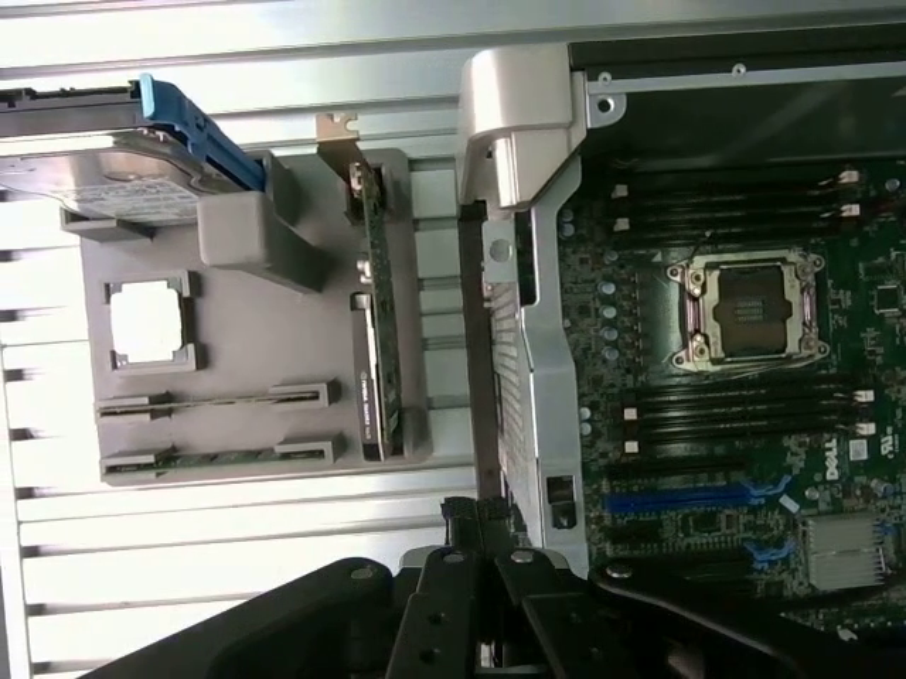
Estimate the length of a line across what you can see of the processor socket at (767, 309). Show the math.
Physical size ≈ 8.6 cm
Endpoints: (683, 314), (816, 307)
Size in the image = sqrt((816 - 683)^2 + (314 - 307)^2) = 133 px
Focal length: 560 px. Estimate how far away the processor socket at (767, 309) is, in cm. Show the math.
Depth = focal length * physical size / size in the image = 560 * 8.6 / 133 = 36.2 cm
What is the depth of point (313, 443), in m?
0.343
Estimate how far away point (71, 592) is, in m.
0.376
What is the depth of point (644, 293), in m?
0.350
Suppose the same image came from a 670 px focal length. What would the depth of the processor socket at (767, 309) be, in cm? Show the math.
Depth = focal length * physical size / size in the image = 670 * 8.6 / 133 = 43.3 cm
